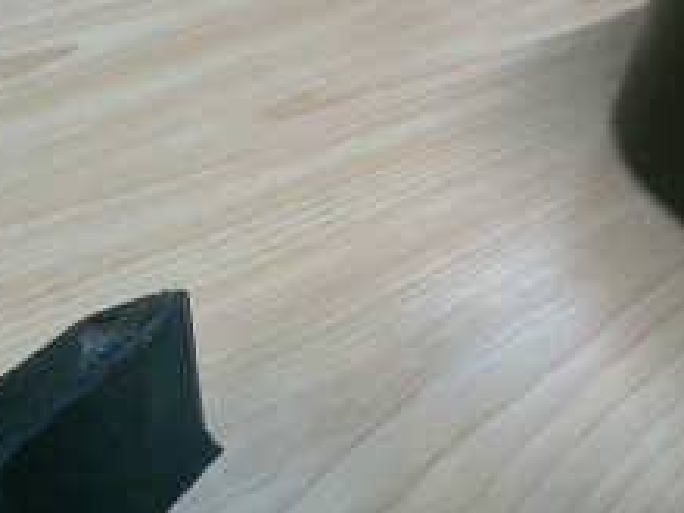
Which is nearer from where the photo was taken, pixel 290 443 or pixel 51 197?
pixel 290 443

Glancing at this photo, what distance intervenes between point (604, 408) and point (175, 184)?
0.12 metres

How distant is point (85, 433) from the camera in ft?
0.23

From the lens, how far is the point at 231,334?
15.0 cm

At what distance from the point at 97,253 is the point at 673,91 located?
0.14 meters

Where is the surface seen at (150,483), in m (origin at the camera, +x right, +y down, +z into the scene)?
(-0.021, 0.026, 0.080)

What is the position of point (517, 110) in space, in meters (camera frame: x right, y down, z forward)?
(0.051, -0.042, 0.192)

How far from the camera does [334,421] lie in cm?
13.6

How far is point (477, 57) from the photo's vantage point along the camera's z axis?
0.21 meters

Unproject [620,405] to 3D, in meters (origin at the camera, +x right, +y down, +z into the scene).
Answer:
(0.058, 0.031, 0.133)

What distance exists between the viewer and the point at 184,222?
0.17 m

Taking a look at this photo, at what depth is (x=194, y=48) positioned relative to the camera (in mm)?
213

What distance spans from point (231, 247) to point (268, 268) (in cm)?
1.1

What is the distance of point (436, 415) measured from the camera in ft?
0.44

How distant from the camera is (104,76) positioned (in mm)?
206

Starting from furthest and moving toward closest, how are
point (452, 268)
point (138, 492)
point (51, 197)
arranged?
point (51, 197), point (452, 268), point (138, 492)

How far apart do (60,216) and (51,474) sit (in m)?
0.12

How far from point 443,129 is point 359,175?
2.9cm

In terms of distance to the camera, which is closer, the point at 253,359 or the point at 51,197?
the point at 253,359

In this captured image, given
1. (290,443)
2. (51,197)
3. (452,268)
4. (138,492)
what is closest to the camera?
(138,492)

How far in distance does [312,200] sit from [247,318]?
37 millimetres

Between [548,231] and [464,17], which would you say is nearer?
[548,231]

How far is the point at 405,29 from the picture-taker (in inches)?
8.56
